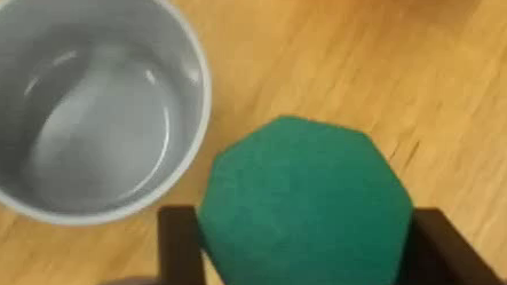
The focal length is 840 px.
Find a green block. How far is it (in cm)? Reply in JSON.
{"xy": [308, 204], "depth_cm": 16.0}
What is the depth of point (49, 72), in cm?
33.5
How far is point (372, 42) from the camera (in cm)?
33.9
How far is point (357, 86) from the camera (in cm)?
33.7
